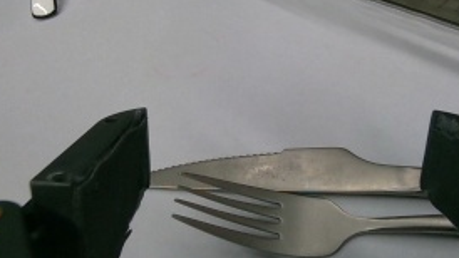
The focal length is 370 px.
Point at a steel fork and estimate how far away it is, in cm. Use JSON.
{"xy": [307, 227], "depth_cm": 13.4}
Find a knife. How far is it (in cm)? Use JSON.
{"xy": [317, 171], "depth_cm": 14.7}
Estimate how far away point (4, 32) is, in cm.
24.6
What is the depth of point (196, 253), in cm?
13.4
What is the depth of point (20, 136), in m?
0.184
